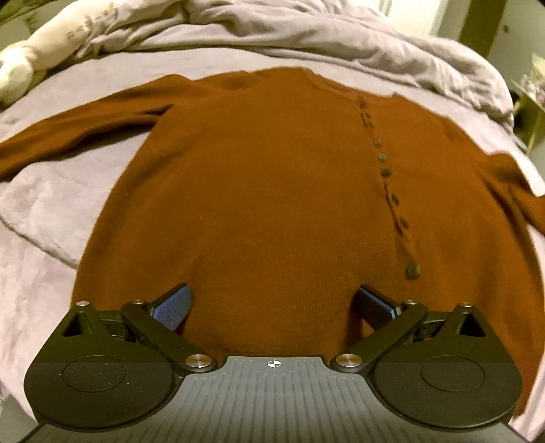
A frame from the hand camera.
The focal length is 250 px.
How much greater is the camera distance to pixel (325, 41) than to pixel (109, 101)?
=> 21.9 centimetres
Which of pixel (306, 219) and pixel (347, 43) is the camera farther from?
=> pixel (347, 43)
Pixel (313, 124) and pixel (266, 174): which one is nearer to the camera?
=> pixel (266, 174)
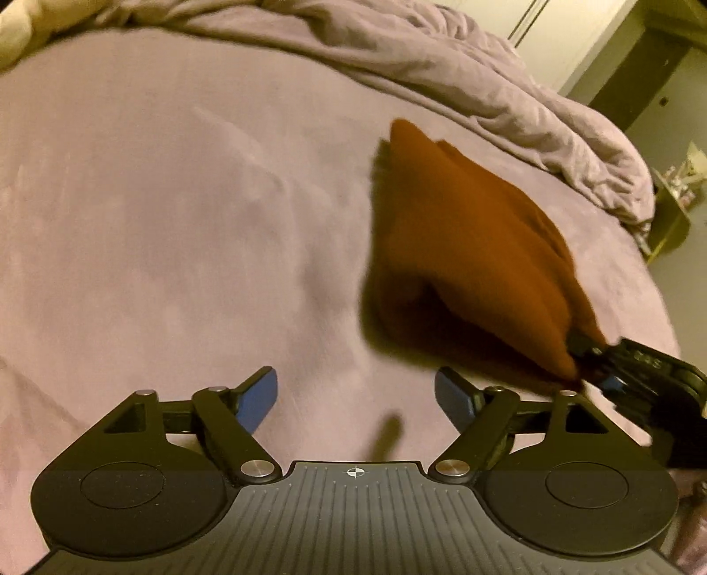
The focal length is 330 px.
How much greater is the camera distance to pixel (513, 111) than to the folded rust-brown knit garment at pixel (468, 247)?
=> 29.7 centimetres
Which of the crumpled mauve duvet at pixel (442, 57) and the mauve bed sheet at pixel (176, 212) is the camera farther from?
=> the crumpled mauve duvet
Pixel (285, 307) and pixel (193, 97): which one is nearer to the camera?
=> pixel (285, 307)
